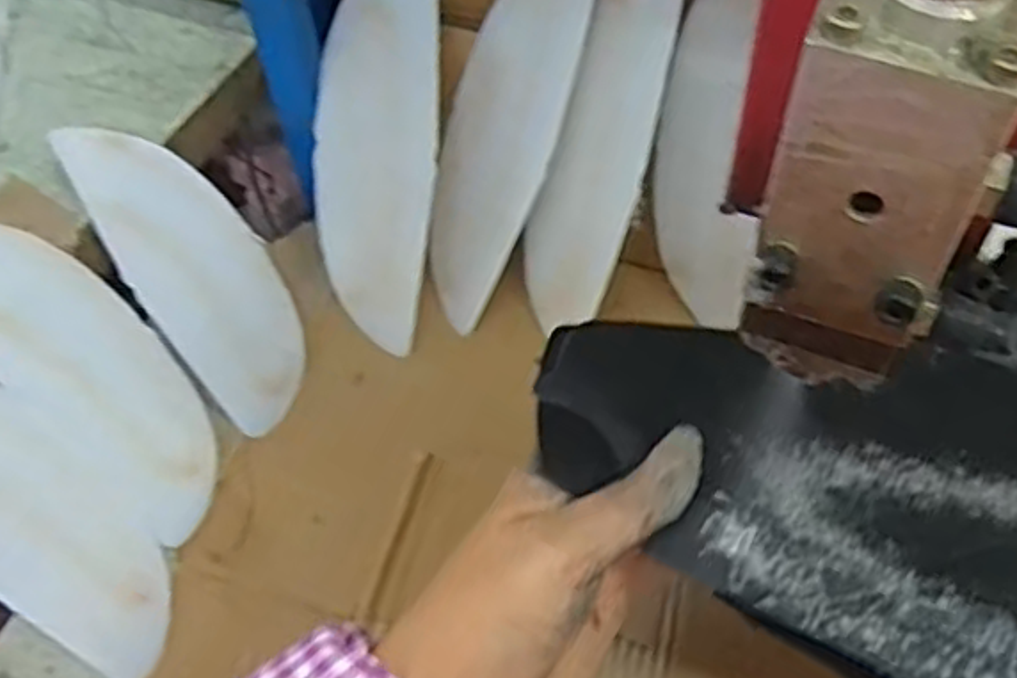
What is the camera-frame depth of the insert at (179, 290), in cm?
57.6
